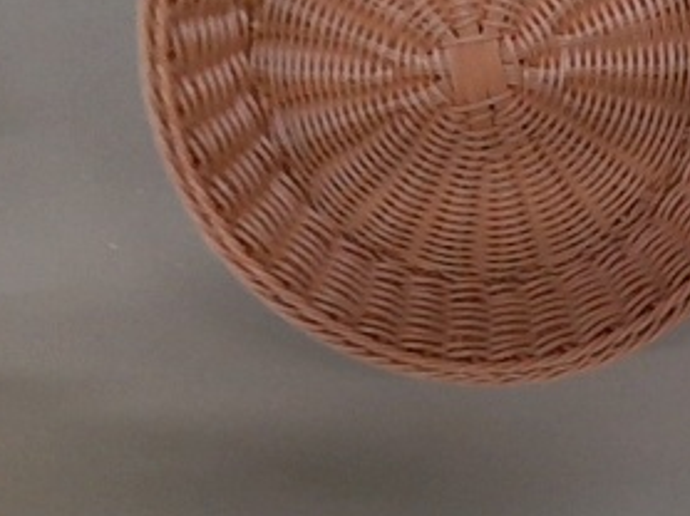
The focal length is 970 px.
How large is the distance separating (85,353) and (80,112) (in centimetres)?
13.7

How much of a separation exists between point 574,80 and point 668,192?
2.78 inches

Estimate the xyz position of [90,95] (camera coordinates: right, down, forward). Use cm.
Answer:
(-12.3, -8.0, 51.7)

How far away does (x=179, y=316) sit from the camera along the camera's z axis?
0.552 metres

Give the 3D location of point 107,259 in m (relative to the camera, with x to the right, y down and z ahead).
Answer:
(-0.124, 0.002, 0.549)

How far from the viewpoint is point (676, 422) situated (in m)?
0.508

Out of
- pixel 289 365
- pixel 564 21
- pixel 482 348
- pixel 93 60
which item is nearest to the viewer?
pixel 564 21

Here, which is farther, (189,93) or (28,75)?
(28,75)

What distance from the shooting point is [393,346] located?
477 mm

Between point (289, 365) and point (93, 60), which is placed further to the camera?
point (289, 365)

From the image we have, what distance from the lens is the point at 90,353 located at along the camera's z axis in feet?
1.878

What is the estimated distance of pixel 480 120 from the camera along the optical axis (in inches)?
18.37

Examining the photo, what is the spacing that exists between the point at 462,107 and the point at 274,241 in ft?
0.368

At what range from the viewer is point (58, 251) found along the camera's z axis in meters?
0.553

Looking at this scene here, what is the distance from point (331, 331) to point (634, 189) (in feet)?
0.535

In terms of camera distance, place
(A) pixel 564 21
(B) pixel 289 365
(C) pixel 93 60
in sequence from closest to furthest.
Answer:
(A) pixel 564 21, (C) pixel 93 60, (B) pixel 289 365

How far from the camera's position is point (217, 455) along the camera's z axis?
1.900 feet

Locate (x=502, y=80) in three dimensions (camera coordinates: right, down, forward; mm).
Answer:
(75, -84, 456)

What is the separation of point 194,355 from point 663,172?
0.276 metres

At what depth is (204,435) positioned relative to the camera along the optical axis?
57.6 centimetres

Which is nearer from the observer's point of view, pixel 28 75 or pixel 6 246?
pixel 28 75

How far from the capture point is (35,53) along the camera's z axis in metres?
0.517

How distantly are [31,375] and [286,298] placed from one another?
192 millimetres
